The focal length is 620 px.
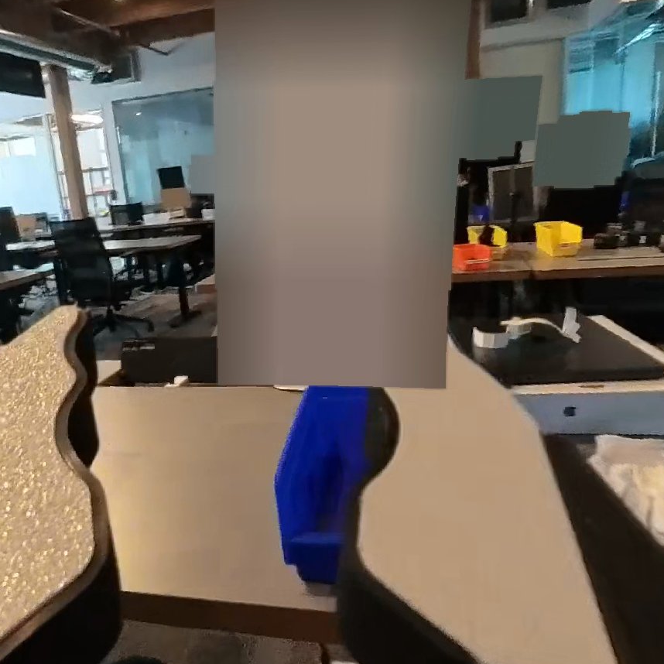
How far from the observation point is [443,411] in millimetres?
99

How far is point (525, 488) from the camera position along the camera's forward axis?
86 mm

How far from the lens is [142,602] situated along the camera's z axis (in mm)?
546

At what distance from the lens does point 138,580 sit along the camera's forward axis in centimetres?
56.0

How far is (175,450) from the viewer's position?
85.3 cm

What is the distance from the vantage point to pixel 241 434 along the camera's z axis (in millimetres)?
900
